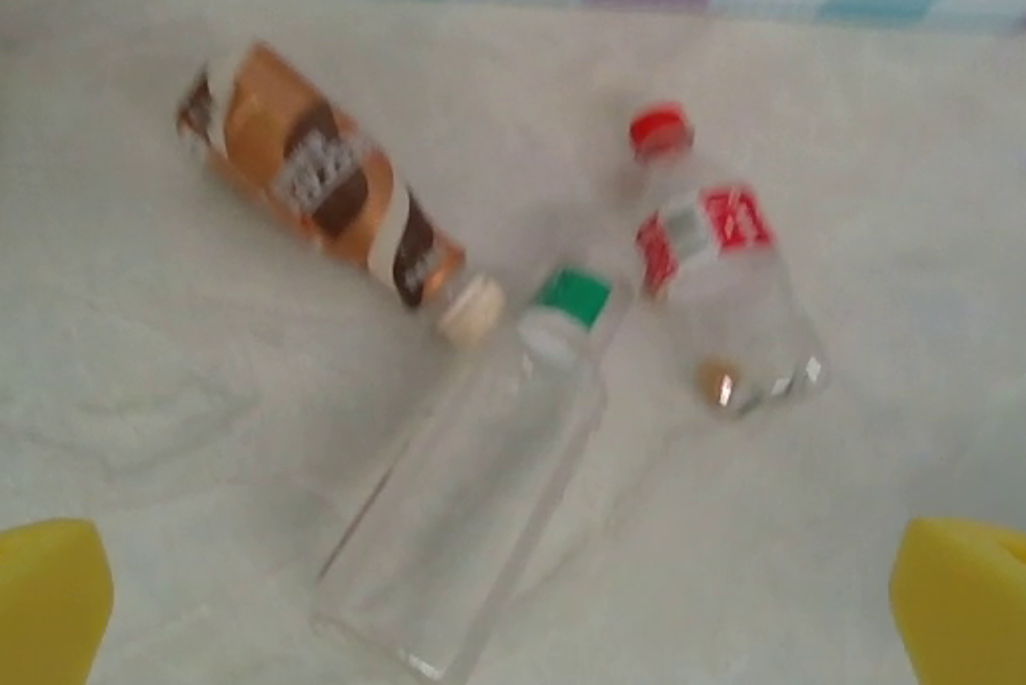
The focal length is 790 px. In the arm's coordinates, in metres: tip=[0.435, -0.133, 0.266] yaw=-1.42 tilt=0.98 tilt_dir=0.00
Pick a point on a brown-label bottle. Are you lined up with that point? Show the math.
Brown-label bottle: pixel (322, 176)
Going straight down, the gripper lands at: (365, 649)
Offset right in the picture ≈ -0.032 m
Offset up in the picture ≈ 0.179 m
Picture right, in the arm's axes = (cos(yaw), sin(yaw)) = (cos(-1.42), sin(-1.42)) = (0.150, -0.989)
Picture up, in the arm's axes = (-sin(yaw), cos(yaw)) = (0.989, 0.150)
Move = offset right × picture right + offset up × picture up = -0.032 × (0.150, -0.989) + 0.179 × (0.989, 0.150) = (0.172, 0.058) m
Goal = tip + move = (0.435, -0.133) + (0.172, 0.058) = (0.607, -0.075) m
Distance to move = √(0.172² + 0.058²) = 0.182 m
Lined up (within 0.02 m)? 0.182 ≥ 0.02, so no
